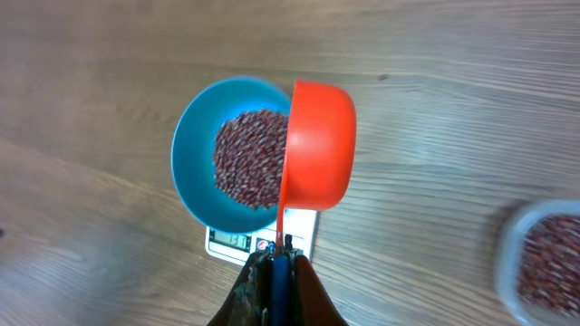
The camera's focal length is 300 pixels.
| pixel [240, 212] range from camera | 35.9cm. |
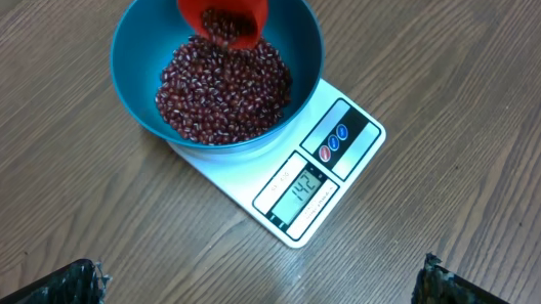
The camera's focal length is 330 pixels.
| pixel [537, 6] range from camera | 40.6cm. |
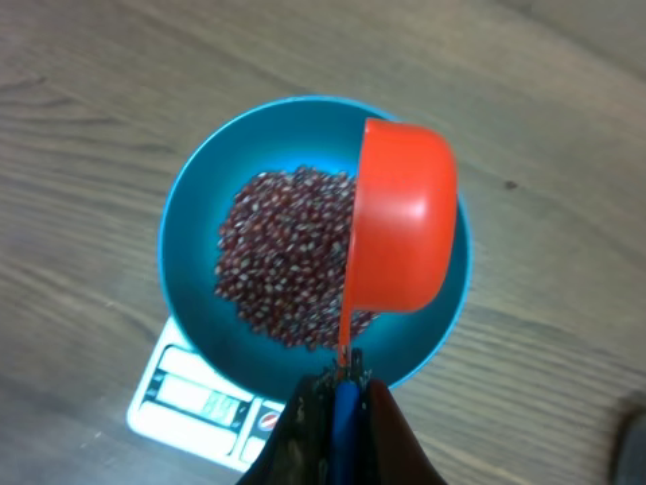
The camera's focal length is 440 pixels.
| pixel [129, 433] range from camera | 30.7cm. |
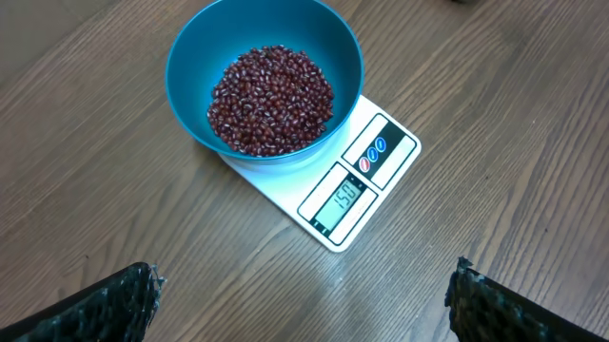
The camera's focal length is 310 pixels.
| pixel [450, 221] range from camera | 32.2cm. |
